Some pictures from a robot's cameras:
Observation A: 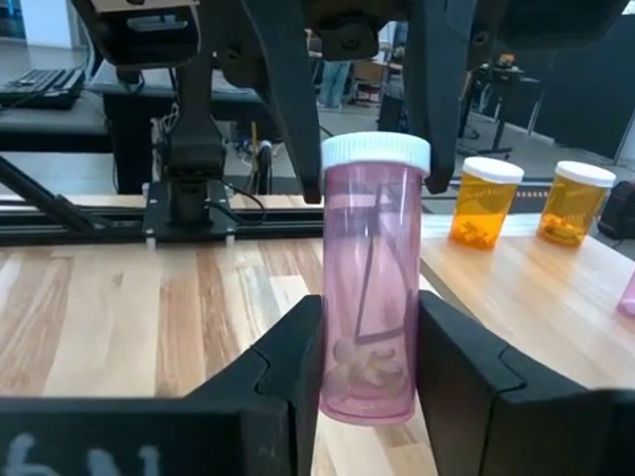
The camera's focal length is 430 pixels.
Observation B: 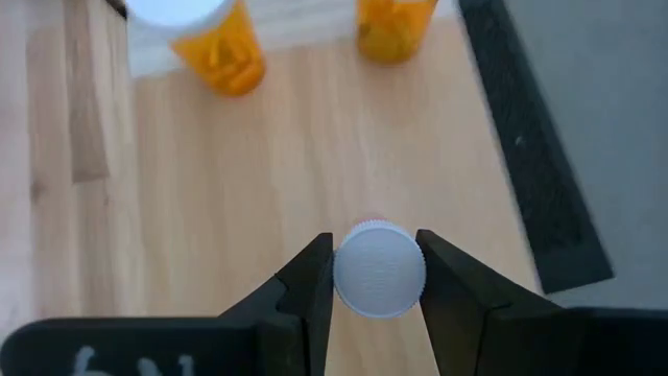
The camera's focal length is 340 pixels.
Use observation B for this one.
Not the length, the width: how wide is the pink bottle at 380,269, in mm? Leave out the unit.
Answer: 25
